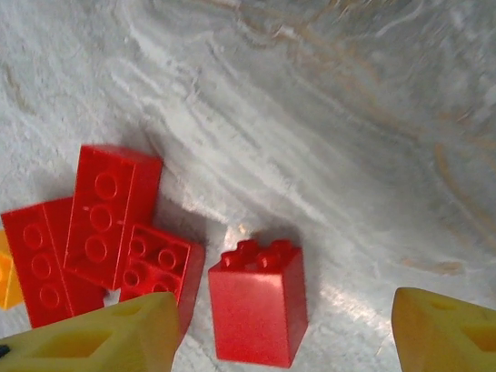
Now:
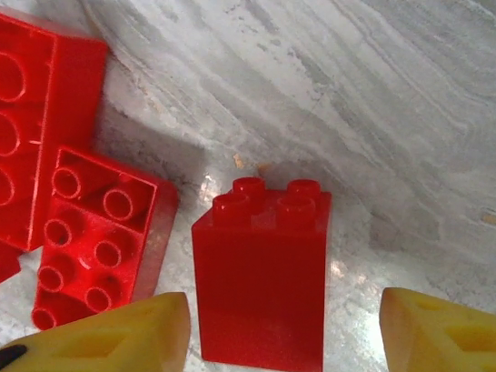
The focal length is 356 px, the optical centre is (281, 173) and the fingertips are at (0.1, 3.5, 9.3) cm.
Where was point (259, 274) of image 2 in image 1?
[247, 299]
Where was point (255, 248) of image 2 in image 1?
[244, 283]
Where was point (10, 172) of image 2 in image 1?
[105, 241]
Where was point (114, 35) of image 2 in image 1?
[165, 154]
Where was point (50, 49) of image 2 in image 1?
[132, 168]
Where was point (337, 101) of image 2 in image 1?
[299, 189]
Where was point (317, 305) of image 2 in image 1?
[283, 319]
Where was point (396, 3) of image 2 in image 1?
[328, 129]
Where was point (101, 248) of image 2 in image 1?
[156, 288]
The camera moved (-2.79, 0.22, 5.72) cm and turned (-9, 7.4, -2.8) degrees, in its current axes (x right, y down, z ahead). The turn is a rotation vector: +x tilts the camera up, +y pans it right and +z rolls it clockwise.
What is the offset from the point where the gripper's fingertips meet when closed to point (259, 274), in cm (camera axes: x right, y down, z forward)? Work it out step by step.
In image 1: (247, 299)
Lens distortion: small
Without the rotation = (247, 299) rotated by (9, -7.4, 2.8) degrees = (197, 238)
Shift in x = 197 - 259 = -62 px
Pixels from centre = 197 - 281 = -84 px
Depth = (focal length * move right - pixels from centre * move ahead) / shift = (356 * (-2.79) - (-84) * 5.72) / (-62) = (-993.24 - (-480.48)) / (-62) = -512.76 / (-62) = 8.3 cm
Right of the camera = (x - centre x) * depth / focal length = (259 - 281) * 8.3 / 356 = -0.5 cm
Down from the camera = (y - centre y) * depth / focal length = (274 - 173) * 8.3 / 356 = 2.4 cm
Offset = (right, down, depth) - fingertips = (-0.5, 2.4, 8.3) - (0.1, 3.5, 9.3) = (-0.6, -1.1, -1.0) cm
If I closed now, would that point be between the fingertips? maybe
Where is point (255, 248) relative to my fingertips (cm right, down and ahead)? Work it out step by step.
In image 1: (244, 283)
Lens distortion: small
Without the rotation = (244, 283) rotated by (9, -7.4, 2.8) degrees = (195, 223)
Shift in x = 195 - 255 = -60 px
Pixels from centre = 195 - 281 = -86 px
Depth = (focal length * move right - pixels from centre * move ahead) / shift = (356 * (-2.79) - (-86) * 5.72) / (-60) = (-993.24 - (-491.92)) / (-60) = -501.32 / (-60) = 8.4 cm
Right of the camera = (x - centre x) * depth / focal length = (255 - 281) * 8.4 / 356 = -0.6 cm
Down from the camera = (y - centre y) * depth / focal length = (248 - 173) * 8.4 / 356 = 1.8 cm
Offset = (right, down, depth) - fingertips = (-0.6, 1.8, 8.4) - (0.1, 3.5, 9.3) = (-0.7, -1.7, -0.9) cm
If I closed now, would that point be between the fingertips? no
